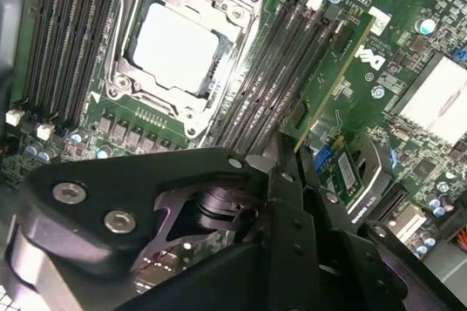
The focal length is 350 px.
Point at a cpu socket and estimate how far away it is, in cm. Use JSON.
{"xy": [179, 45], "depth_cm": 20.2}
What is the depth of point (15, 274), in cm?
7.6
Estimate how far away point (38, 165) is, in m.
0.259
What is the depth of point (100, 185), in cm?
7.7
